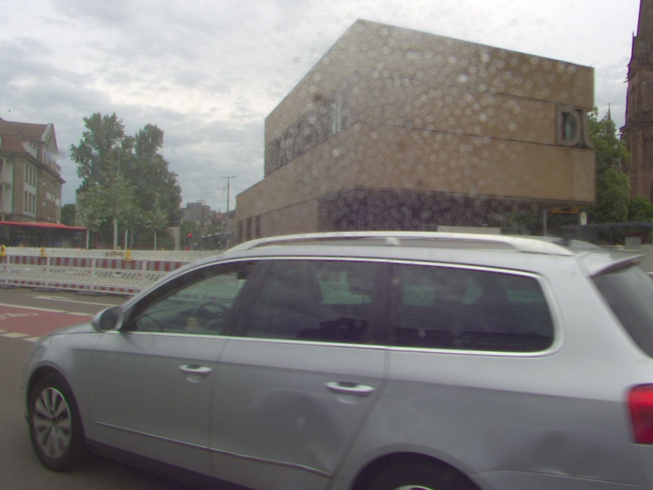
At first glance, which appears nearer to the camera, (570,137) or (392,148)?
(392,148)

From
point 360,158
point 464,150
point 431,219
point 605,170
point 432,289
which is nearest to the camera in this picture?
point 432,289

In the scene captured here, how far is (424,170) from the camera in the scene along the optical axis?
1548cm

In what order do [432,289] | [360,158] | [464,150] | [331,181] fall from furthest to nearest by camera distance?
[331,181]
[464,150]
[360,158]
[432,289]

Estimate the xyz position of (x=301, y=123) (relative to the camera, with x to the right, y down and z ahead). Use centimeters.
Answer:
(-95, -462, 2078)

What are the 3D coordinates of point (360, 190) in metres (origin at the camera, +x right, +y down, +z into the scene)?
(0.97, -1.49, 14.86)

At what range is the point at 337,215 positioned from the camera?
1856 cm

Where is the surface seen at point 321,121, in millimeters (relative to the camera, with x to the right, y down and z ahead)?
(-160, -4109, 18122)

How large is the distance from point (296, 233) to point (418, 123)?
7570 mm

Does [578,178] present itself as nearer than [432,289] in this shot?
No

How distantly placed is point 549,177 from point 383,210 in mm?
5856

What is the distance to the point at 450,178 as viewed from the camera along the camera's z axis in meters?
15.7

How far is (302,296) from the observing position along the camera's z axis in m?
2.51

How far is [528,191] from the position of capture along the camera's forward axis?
16.7 m

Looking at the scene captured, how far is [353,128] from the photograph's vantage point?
1510 cm

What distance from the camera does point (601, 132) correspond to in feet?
207

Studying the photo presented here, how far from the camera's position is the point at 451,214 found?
20.3 meters

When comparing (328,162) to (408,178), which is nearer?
(408,178)

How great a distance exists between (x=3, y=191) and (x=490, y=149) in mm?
87501

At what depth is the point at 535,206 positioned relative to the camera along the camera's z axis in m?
18.6

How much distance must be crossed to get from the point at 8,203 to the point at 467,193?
3426 inches

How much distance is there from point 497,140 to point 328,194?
227 inches

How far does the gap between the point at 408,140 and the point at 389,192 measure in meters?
1.68
